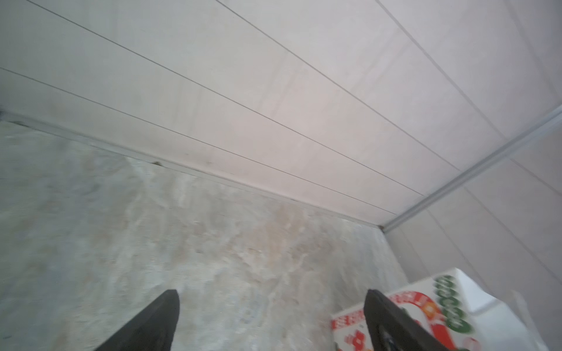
Tell me how far into the scene point (199, 136) sits, measured from the camera.
A: 9 inches
B: 19 inches
C: 4 inches
=> B
Point (495, 261) is how far from point (199, 136)?
A: 22 inches
B: 36 inches
=> B
Compare the depth of point (351, 161) and point (41, 79). Which is farther?
A: point (351, 161)
B: point (41, 79)
=> A
How far is point (172, 91) from me, looking through this camera?
A: 8 inches
B: 16 inches
=> B
Could you estimate how far point (495, 261) is from the camera?
A: 8 inches
B: 5 inches
C: 13 inches
D: 23 inches
=> D
From the camera's viewpoint, is point (204, 142) closer in than point (315, 328)?
A: No
B: Yes
=> A
